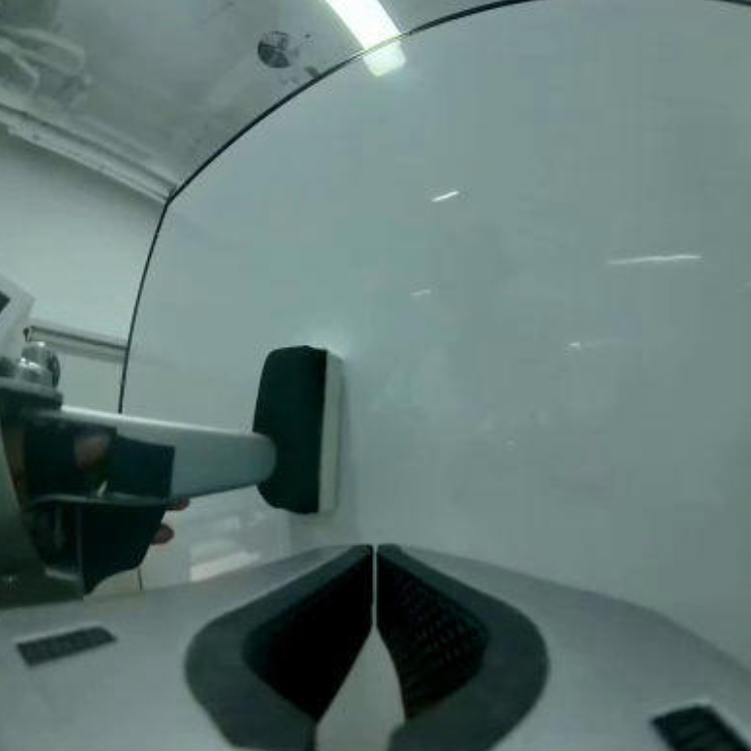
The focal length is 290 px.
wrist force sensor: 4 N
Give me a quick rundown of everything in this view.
A dark eraser with a pale pad is up against a large, glossy white board, with a light-coloured arm-like piece reaching to it from the left. Black gripper fingers on a grey body fill the bottom of the frame, and part of a hand shows at the left. A lit ceiling light and some pipes are visible at the top left.
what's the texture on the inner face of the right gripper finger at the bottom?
Small raised bumps in rows
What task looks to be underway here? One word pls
Wiping
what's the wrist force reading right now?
4 N
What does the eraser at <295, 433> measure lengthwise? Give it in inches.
4.1 in
